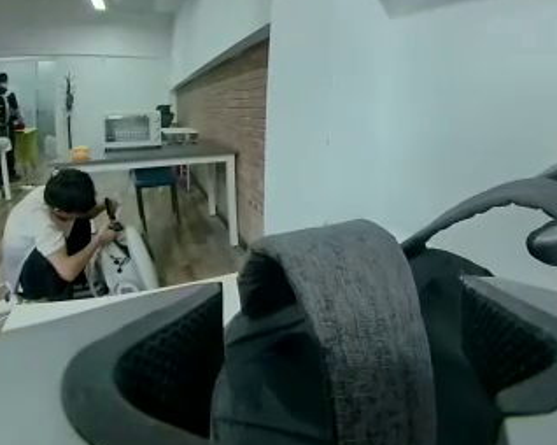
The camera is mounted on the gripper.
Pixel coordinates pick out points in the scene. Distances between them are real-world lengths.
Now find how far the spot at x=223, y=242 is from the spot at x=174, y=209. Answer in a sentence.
It's about 79.1 cm.
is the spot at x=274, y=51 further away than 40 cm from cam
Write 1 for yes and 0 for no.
1
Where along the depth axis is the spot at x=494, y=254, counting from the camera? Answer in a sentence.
I'd say 47.6 cm.
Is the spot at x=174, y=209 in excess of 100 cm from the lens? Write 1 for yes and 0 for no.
1
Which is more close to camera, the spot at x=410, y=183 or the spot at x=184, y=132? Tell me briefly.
The spot at x=410, y=183, by the look of it.
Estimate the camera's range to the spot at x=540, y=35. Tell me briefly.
Estimated at 25.5 cm.
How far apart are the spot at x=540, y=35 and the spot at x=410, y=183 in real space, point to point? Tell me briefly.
Looks like 47.3 cm.
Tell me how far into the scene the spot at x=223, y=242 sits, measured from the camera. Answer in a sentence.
Its depth is about 239.6 cm.
